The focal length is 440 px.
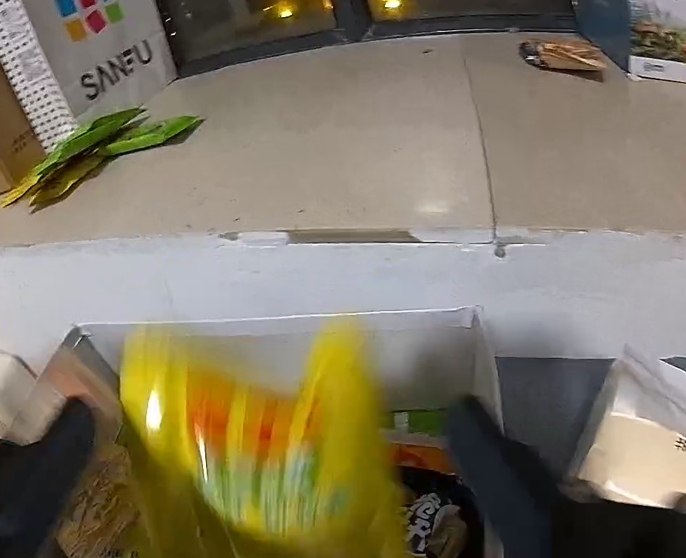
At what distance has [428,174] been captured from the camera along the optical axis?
1.061ft

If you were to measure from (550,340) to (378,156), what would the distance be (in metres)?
0.20

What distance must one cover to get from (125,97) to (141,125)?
18.0 cm

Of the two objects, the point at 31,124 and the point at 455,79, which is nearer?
the point at 455,79

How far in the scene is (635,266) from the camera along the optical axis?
24.7 centimetres

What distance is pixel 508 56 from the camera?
1.652ft

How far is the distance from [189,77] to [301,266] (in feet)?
2.12

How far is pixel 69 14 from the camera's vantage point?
504 millimetres

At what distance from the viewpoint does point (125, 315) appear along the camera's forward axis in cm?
41.8

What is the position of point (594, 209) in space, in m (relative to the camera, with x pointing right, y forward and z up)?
(0.171, 0.259, 0.045)

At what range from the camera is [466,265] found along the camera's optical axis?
0.28 metres

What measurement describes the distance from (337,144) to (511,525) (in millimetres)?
360

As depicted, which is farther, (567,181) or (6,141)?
(6,141)

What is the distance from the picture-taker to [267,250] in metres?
0.31

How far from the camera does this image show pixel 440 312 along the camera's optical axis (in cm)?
23.7

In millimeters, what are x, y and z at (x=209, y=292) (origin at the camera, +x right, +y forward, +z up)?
(-111, 357, -12)

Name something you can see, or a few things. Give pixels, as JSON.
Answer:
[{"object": "large yellow snack bag", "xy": [277, 505]}, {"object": "white pouch", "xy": [670, 455]}]

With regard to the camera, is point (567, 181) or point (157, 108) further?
point (157, 108)
